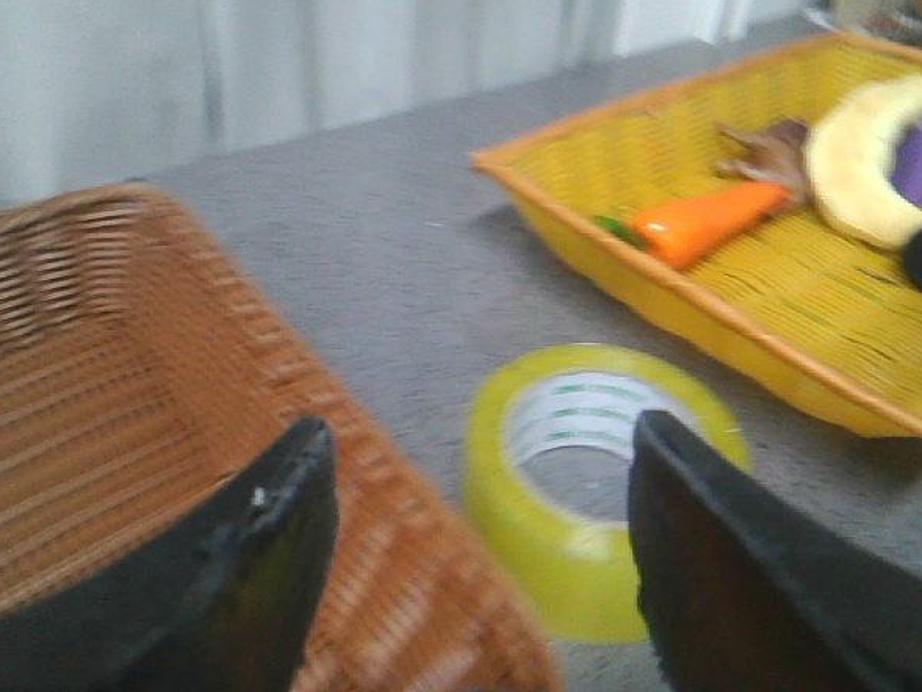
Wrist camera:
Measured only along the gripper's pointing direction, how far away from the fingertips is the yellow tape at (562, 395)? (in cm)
approx. 20.7 cm
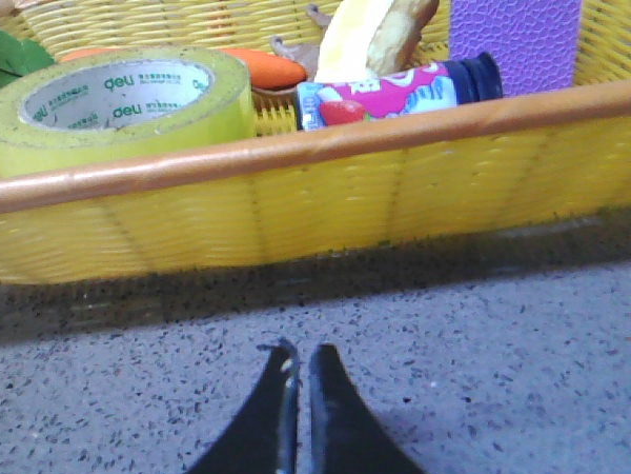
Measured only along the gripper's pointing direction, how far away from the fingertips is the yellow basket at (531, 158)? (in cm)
approx. 5.4 cm
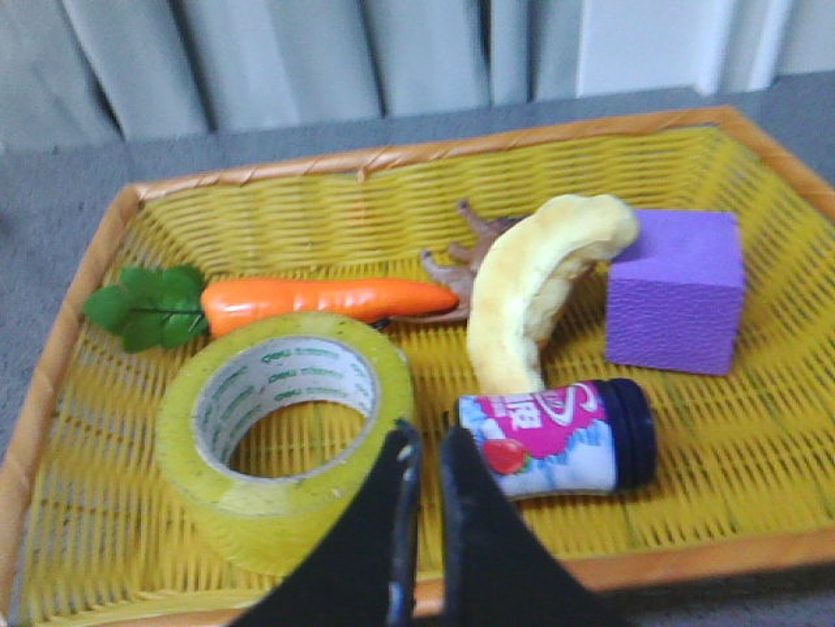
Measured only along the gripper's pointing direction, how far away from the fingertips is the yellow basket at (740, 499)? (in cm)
approx. 13.0 cm
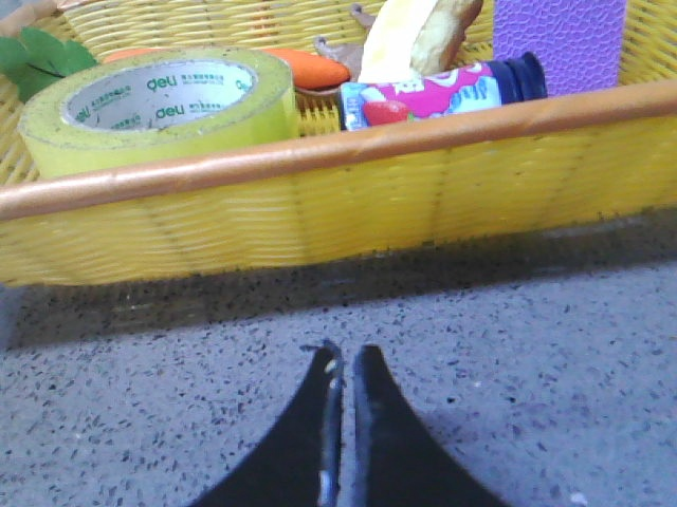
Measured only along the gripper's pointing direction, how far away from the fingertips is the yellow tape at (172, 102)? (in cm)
approx. 17.5 cm
